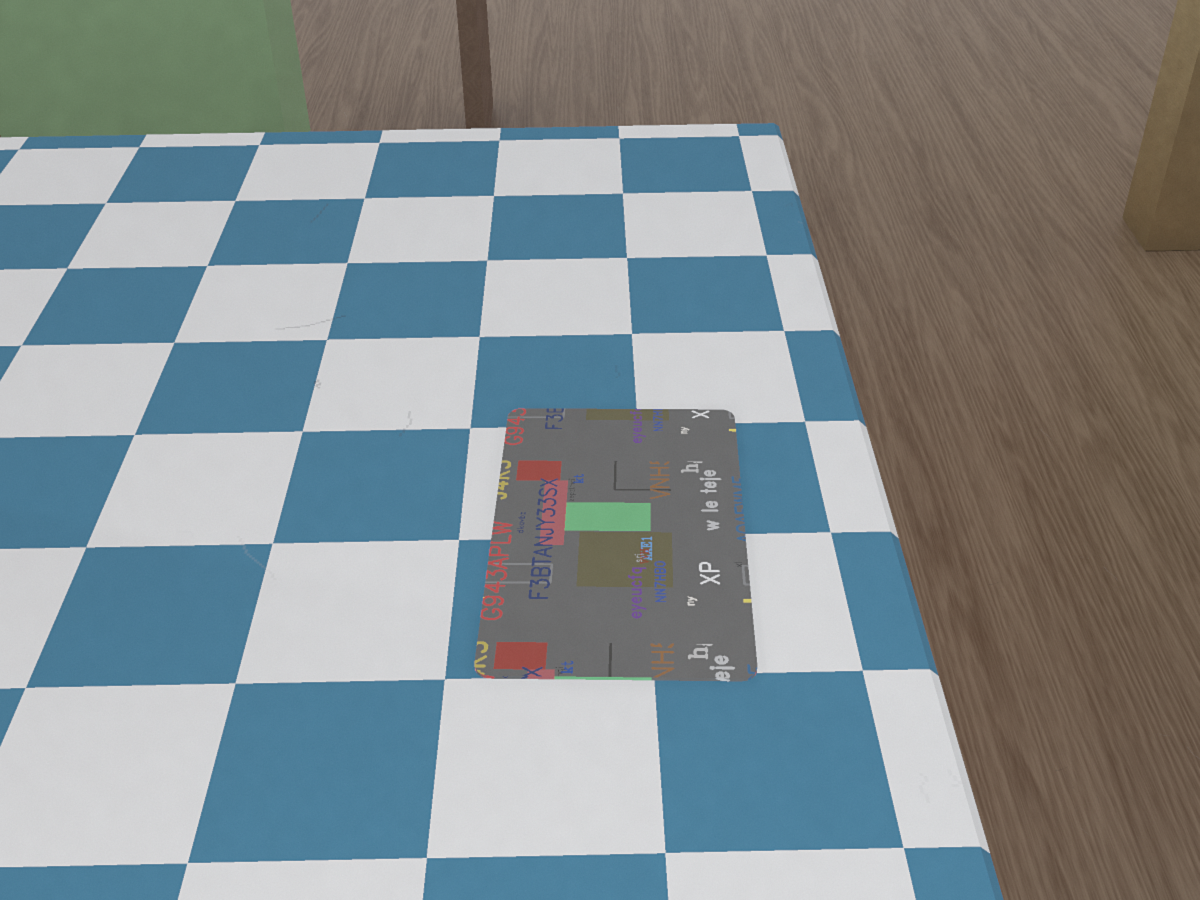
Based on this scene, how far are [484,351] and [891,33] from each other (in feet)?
9.67

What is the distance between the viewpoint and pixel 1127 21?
121.70 inches

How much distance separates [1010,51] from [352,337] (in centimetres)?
291.3

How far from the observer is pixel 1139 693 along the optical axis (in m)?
1.48

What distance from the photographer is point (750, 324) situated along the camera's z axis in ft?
1.15

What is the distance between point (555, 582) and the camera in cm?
27.2

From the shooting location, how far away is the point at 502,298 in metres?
0.36

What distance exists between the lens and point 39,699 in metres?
0.25

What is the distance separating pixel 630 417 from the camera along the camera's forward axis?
0.32 meters

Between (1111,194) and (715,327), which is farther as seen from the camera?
(1111,194)

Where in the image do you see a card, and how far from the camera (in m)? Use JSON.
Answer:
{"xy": [618, 549], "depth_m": 0.280}

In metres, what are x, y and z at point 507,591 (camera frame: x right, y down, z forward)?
(-0.019, 0.029, 0.270)

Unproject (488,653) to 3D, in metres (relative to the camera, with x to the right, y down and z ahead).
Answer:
(-0.021, 0.039, 0.256)

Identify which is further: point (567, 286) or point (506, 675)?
point (567, 286)

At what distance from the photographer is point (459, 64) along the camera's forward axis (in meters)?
2.94

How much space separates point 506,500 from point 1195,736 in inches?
52.90

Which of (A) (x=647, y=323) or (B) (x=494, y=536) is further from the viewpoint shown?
(A) (x=647, y=323)

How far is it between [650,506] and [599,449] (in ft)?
0.08
